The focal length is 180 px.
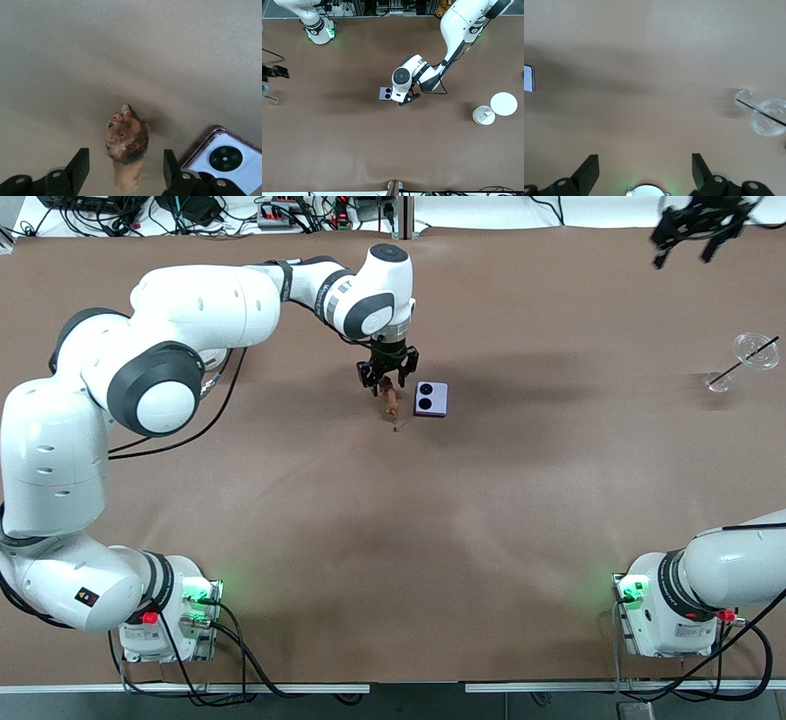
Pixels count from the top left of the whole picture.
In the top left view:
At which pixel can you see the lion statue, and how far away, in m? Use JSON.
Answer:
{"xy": [127, 145], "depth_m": 0.125}

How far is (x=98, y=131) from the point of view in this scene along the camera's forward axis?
21.0 cm

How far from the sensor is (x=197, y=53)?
162 mm

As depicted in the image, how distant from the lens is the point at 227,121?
0.178m

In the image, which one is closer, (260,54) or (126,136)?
(126,136)

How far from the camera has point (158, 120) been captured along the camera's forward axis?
19.1 cm

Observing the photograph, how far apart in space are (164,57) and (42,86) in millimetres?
136

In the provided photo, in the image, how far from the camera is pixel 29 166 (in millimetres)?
250

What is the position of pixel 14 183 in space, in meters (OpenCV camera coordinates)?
(-0.065, 0.048, 0.104)

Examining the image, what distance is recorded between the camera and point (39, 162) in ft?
0.801

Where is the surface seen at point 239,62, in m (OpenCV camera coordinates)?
(0.097, -0.032, 0.157)

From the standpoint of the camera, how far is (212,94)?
172 mm

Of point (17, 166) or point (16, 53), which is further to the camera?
point (17, 166)

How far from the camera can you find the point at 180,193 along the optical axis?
9.0 cm

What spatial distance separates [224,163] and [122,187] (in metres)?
0.101

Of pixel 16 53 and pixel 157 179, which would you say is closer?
pixel 16 53

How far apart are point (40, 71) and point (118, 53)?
8.9 centimetres

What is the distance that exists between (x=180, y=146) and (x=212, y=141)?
0.129ft
